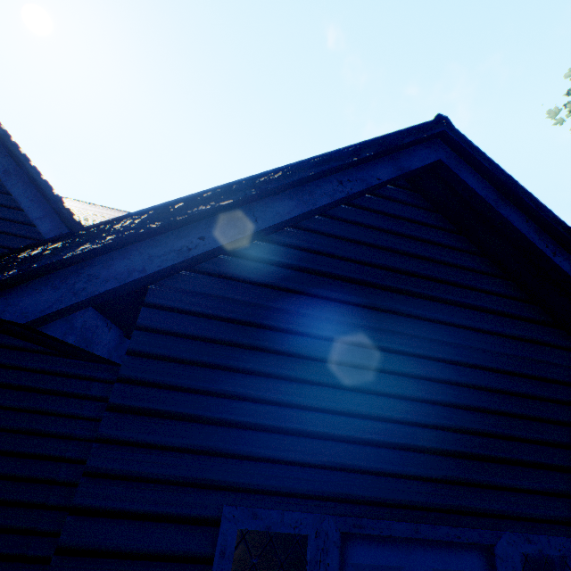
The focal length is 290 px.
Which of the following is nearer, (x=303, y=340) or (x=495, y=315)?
(x=303, y=340)

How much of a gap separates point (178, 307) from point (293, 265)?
0.94 meters

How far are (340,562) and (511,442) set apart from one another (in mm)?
1546

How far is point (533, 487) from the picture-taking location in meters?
2.09

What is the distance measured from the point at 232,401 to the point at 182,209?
125 cm

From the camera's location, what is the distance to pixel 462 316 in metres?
2.53

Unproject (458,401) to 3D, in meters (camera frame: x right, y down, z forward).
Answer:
(1.34, 0.90, 2.21)

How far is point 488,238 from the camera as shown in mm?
2748

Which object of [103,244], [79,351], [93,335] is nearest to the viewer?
[103,244]

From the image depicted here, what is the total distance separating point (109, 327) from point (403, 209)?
2.87 m

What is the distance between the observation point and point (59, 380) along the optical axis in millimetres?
2676

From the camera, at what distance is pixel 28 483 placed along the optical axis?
2365 mm

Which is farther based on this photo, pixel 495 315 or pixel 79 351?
pixel 495 315

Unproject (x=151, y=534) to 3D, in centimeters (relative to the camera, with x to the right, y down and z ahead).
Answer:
(-72, 134, 154)

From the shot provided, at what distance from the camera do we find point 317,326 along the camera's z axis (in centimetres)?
219

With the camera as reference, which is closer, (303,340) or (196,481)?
(196,481)

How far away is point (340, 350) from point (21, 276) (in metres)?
1.92

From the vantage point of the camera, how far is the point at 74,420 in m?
2.59

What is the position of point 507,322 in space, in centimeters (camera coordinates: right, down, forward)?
(202, 34, 261)

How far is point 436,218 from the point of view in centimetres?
292

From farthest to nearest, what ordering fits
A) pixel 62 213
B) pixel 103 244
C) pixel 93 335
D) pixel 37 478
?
1. pixel 62 213
2. pixel 37 478
3. pixel 93 335
4. pixel 103 244

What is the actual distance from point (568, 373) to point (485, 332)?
0.84 m

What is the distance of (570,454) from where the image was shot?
88.5 inches
